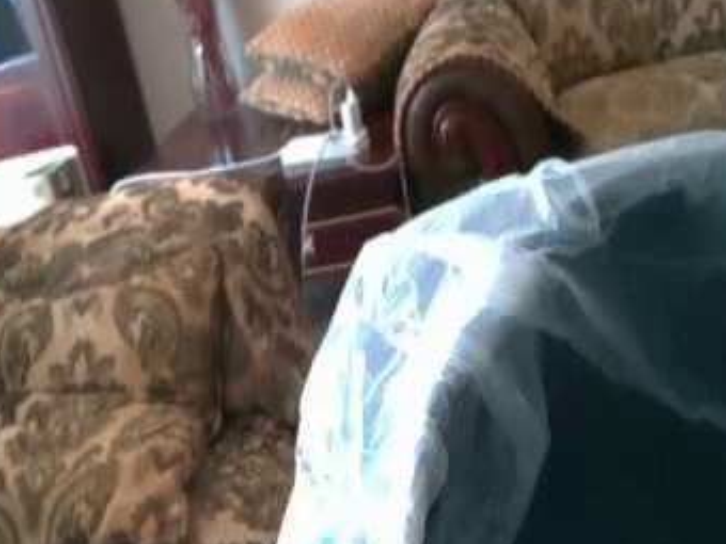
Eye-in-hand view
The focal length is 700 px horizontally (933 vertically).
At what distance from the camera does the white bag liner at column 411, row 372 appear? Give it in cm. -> 18.8
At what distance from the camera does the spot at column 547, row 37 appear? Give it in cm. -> 193.3
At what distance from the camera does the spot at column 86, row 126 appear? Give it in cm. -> 215.8
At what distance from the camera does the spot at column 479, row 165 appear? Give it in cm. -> 150.0
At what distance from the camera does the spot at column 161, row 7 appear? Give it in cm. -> 242.3
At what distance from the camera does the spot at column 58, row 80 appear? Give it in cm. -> 210.2
